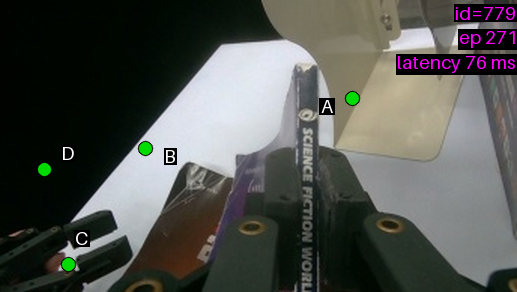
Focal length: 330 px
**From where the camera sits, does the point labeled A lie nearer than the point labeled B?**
yes

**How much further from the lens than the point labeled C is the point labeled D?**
approx. 681 mm

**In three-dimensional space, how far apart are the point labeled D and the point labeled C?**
approx. 823 mm

